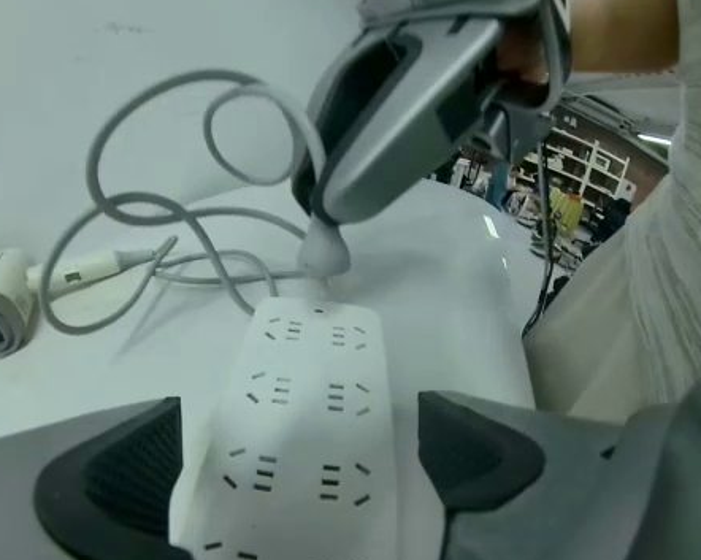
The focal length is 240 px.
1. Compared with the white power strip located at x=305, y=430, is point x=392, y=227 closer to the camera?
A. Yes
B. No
B
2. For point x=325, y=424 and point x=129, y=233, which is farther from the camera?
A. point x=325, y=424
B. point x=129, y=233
B
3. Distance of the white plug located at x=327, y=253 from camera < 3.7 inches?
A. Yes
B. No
B
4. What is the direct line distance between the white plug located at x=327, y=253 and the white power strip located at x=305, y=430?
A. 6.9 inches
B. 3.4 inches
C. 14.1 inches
B
